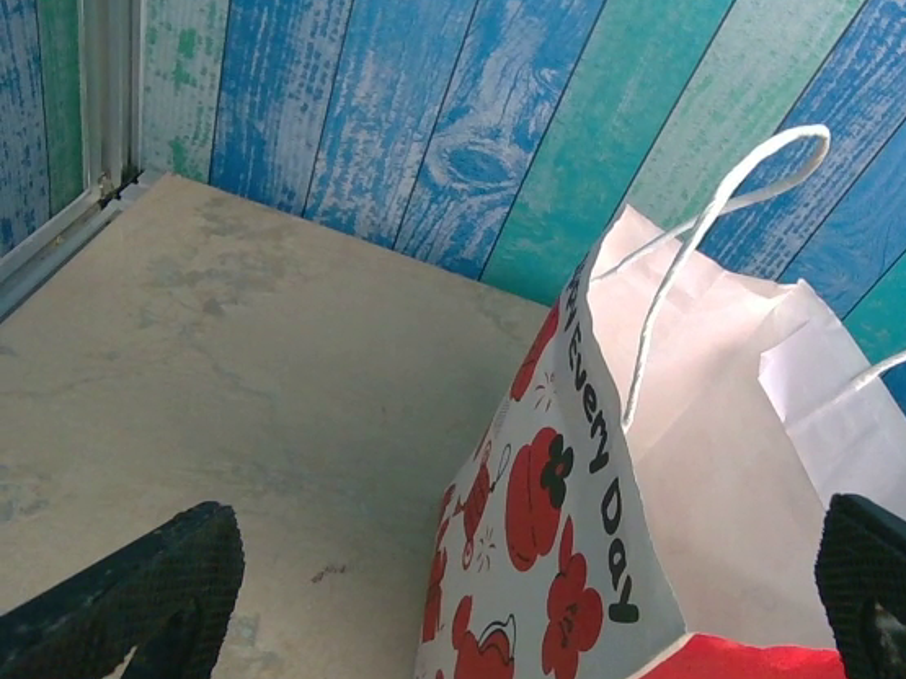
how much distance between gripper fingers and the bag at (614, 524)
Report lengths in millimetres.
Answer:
101 millimetres
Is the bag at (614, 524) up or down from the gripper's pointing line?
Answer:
down
